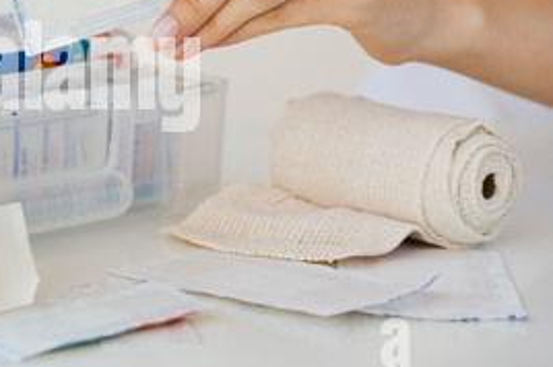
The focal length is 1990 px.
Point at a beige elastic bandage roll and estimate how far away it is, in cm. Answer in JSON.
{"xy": [362, 184], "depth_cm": 76.6}
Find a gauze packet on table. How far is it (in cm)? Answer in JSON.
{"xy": [69, 322], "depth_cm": 65.5}
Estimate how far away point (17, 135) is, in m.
0.740
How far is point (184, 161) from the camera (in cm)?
79.5
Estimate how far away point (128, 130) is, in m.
0.772
